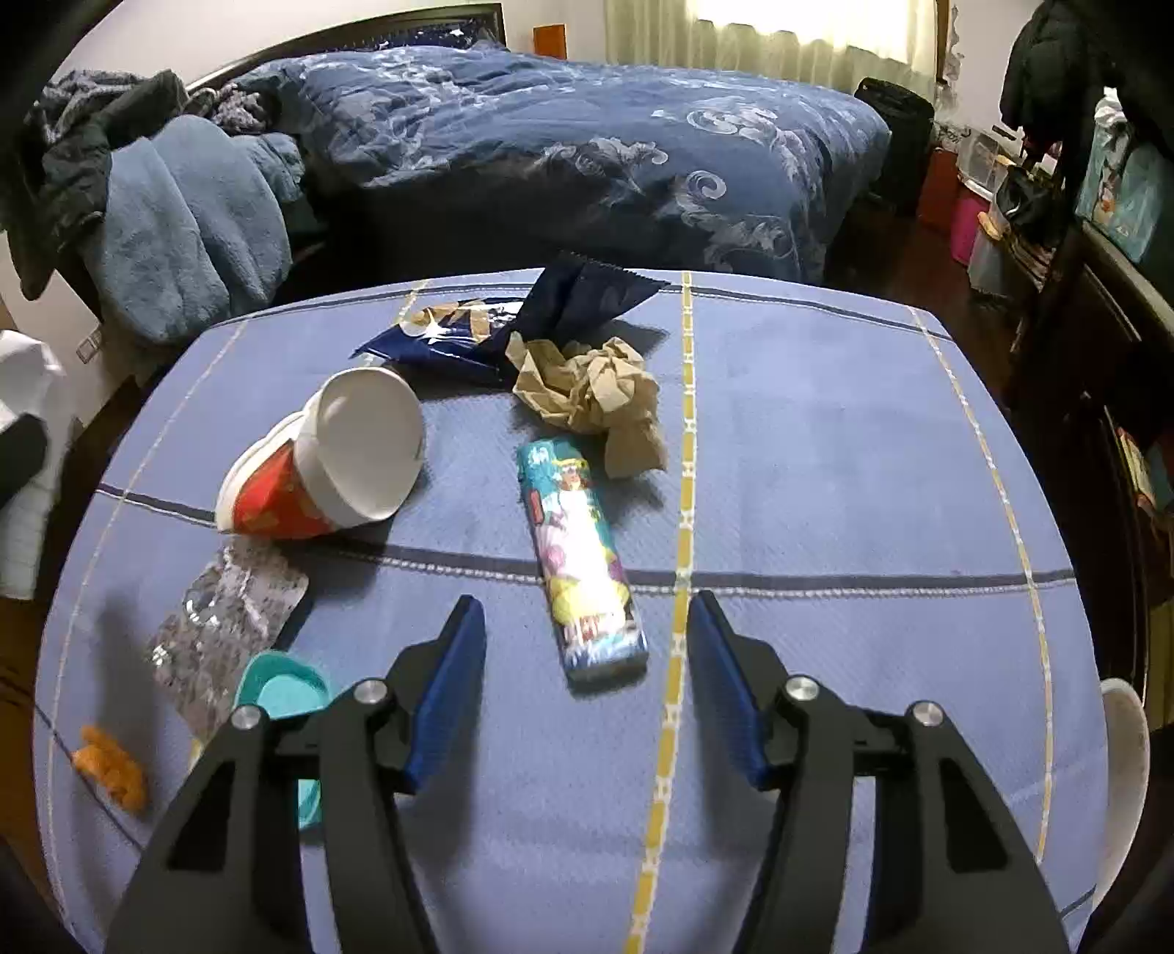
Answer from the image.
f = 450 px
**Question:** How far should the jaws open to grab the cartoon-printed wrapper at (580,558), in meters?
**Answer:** Around 0.023 m across.

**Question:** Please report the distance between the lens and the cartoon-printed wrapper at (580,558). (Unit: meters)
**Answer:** The cartoon-printed wrapper at (580,558) sits about 0.128 m away.

